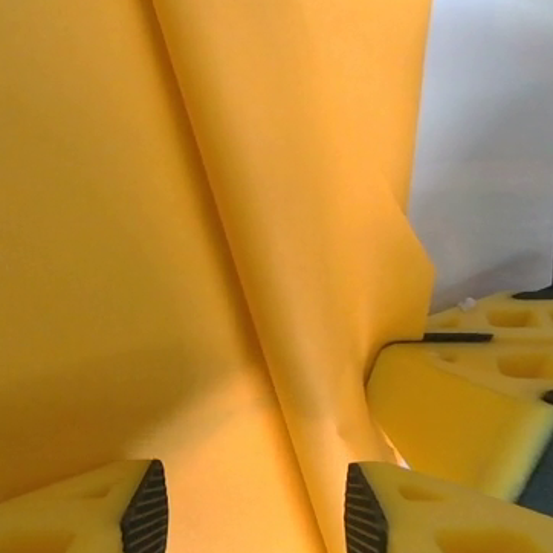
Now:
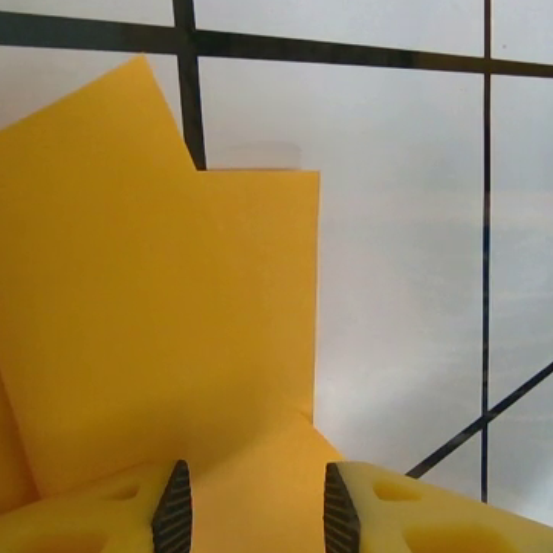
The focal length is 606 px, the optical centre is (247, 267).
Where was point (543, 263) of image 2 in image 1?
out of view
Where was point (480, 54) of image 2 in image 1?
out of view
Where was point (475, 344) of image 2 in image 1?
[551, 212]
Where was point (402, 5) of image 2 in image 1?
out of view
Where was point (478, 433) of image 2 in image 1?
hidden
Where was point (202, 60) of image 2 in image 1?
out of view
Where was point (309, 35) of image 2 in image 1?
out of view
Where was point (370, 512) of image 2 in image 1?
on the gripper
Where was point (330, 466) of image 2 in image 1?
on the gripper
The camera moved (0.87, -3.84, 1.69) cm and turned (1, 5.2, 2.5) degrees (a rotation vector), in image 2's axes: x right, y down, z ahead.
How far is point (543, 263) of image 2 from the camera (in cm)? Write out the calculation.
In image 1: out of view, so can't triangulate
Estimated depth: about 19.7 cm
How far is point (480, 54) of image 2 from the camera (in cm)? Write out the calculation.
In image 1: out of view, so can't triangulate
Estimated depth: about 15.5 cm
